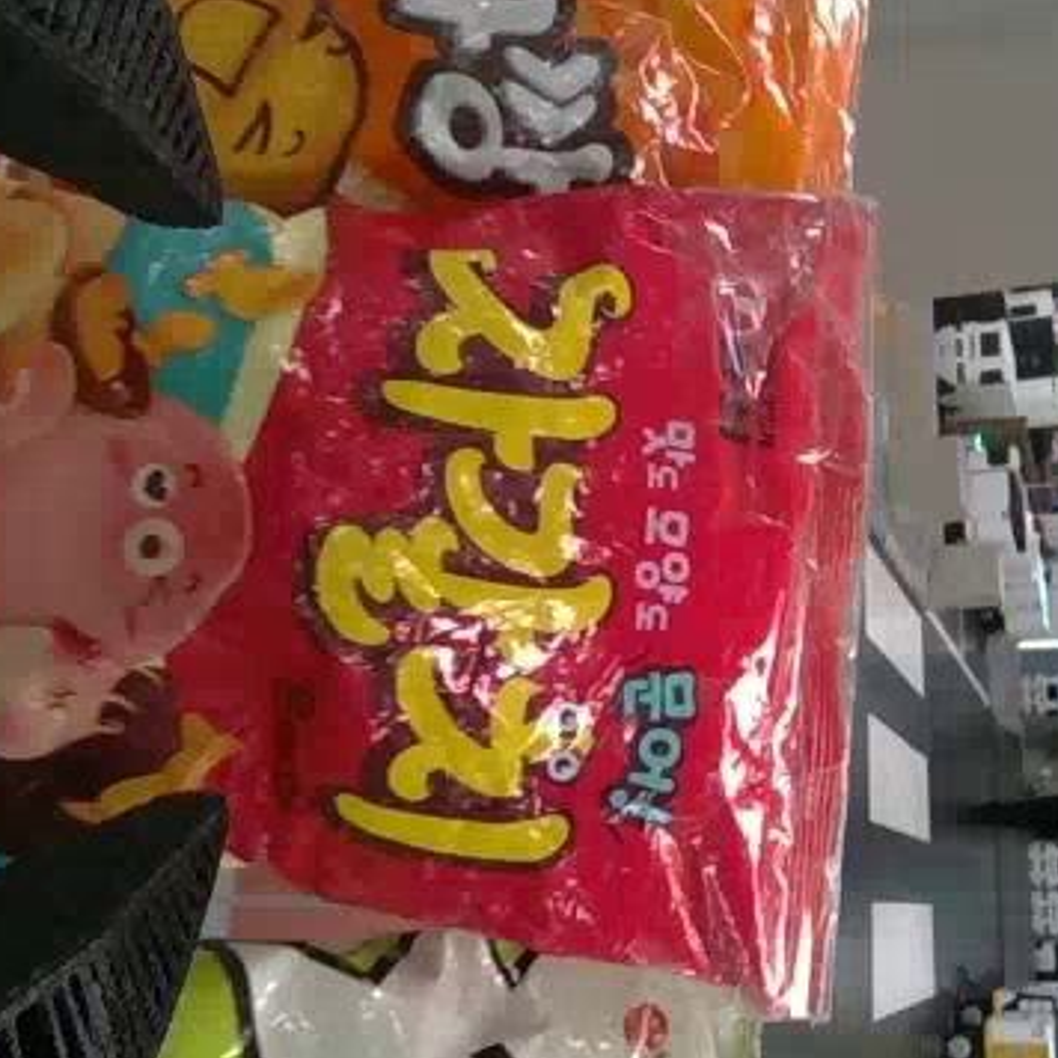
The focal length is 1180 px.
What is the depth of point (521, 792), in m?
0.222
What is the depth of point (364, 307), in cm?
22.8
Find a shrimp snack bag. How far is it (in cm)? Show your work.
Position in the image: (423, 533)
Endpoints: (290, 879), (347, 207)
Size in pixels = sqrt((347 - 290)**2 + (879 - 207)**2) = 674 px
Actual size ~ 13.7 cm
Depth = focal length * actual size / size in pixels = 1180 * 13.7 / 674 = 24.0 cm
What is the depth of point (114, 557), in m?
0.215
